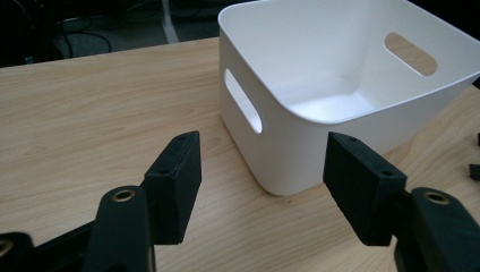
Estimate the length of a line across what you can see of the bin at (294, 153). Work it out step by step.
Actual size ≈ 24.5 cm
Edge pixels: (221, 98), (455, 98)
Size in the image = 455 − 221 = 234 px
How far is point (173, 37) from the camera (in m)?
1.464
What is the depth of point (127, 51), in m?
0.429
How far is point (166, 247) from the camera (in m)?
0.247
